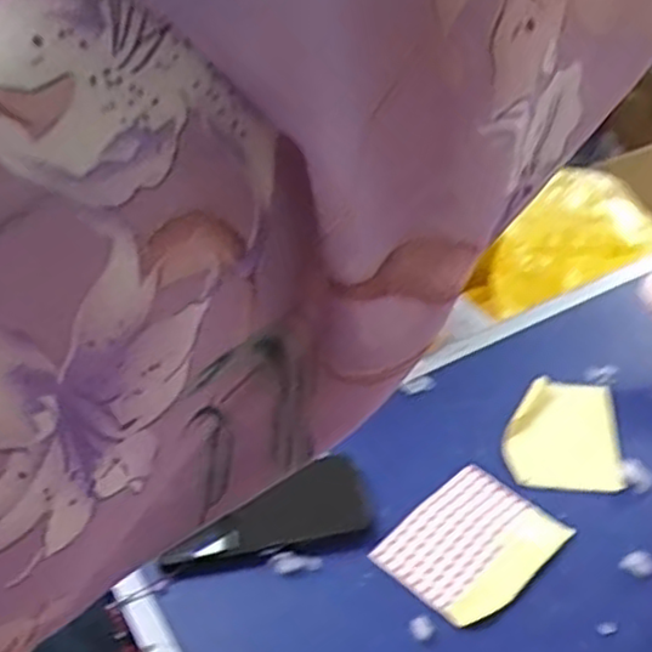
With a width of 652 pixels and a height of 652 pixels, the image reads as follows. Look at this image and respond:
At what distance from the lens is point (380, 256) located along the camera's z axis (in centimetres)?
12.2

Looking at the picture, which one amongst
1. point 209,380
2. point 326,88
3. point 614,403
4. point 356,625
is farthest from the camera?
point 614,403

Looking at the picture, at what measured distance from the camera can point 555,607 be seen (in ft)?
1.82

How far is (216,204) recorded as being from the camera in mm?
120

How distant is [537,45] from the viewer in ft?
0.36

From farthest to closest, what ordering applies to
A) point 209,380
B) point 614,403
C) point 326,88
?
point 614,403 > point 209,380 > point 326,88

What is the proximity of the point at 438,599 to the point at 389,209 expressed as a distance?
50.5 cm

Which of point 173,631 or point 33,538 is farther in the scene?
point 173,631

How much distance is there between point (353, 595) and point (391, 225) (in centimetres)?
49.6

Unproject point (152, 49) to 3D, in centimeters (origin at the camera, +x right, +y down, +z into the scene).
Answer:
(-2.4, -3.8, 11.5)

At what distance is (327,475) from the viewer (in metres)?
0.64

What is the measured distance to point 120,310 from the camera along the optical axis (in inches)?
4.47

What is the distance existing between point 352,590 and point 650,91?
163.8cm

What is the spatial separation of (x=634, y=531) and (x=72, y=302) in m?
0.58

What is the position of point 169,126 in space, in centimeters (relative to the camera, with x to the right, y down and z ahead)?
(-2.1, -2.7, 11.3)

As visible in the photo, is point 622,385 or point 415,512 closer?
point 415,512

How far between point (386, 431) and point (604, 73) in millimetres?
579

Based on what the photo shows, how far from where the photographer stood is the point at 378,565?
0.59 m

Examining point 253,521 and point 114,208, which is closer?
point 114,208

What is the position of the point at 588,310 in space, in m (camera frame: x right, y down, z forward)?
(0.260, -0.016, 0.801)

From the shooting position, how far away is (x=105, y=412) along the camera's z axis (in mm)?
118

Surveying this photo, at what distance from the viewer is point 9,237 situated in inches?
4.23
